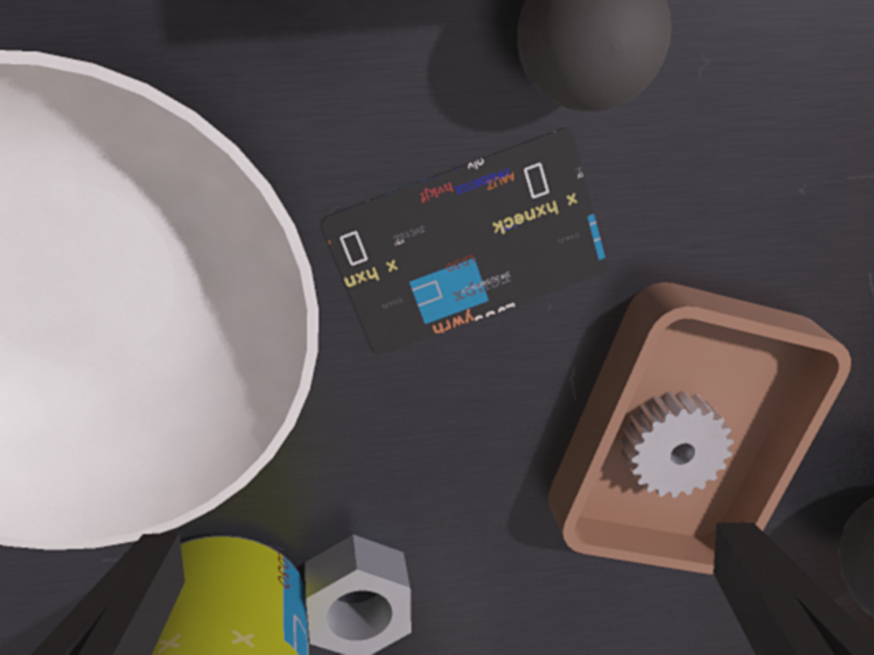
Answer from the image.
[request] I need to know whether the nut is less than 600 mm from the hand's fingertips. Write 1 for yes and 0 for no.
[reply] 1
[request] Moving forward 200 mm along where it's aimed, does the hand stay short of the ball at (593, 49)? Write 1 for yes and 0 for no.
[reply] 0
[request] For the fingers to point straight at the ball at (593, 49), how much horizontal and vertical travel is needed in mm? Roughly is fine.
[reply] right: 40, up: 58
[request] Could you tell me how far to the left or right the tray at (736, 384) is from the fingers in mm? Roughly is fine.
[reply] right: 112
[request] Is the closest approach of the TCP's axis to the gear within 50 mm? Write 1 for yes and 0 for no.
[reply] 0
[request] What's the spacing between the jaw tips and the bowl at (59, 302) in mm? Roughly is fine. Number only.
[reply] 215
